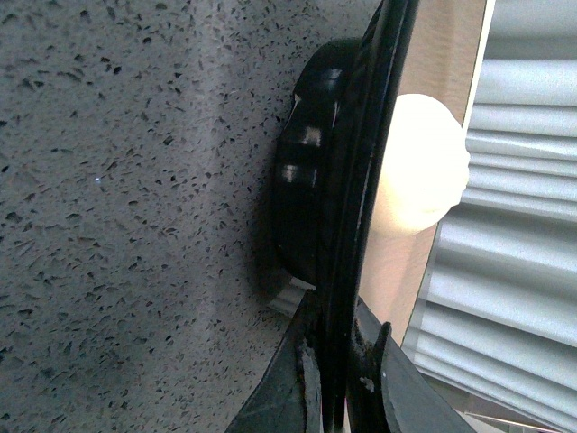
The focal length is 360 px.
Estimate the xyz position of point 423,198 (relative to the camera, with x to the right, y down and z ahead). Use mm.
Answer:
(44, -8, 117)

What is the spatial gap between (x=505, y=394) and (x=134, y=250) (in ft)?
2.23

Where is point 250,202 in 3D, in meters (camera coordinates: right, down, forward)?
(-0.014, -0.007, 0.130)

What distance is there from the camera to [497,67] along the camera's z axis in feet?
1.59

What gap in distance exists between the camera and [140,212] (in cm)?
9.5

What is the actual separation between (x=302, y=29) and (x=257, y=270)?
0.305 feet

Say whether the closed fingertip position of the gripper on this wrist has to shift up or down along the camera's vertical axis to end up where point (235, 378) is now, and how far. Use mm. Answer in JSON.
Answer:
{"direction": "down", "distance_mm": 42}

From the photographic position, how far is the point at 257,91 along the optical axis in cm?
12.1

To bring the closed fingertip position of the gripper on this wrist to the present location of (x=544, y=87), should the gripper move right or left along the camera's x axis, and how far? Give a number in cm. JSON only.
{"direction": "right", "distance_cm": 32.0}

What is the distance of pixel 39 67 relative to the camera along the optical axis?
7.0 centimetres

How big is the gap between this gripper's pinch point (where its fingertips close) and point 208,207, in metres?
0.04

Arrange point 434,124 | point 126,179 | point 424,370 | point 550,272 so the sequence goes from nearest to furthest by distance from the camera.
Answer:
point 126,179 < point 434,124 < point 550,272 < point 424,370

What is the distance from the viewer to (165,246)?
4.10 inches

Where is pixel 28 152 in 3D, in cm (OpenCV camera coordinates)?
(-5.2, -1.4, 7.1)

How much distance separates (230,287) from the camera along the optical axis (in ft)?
0.43

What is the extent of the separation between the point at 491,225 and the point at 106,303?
59.7cm

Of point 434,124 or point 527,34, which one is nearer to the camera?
point 434,124

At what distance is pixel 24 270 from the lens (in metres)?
0.07

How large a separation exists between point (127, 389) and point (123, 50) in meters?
0.09

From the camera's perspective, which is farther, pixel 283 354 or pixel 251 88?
pixel 251 88

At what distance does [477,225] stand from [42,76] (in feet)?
2.01

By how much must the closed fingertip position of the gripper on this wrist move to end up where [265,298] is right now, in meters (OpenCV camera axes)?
(-0.018, 0.010, 0.051)

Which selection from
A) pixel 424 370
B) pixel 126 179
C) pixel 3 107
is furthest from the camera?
pixel 424 370

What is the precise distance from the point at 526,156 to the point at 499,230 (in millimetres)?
120

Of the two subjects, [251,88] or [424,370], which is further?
[424,370]

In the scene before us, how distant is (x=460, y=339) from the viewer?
0.61 metres

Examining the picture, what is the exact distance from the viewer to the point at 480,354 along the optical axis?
0.60 m
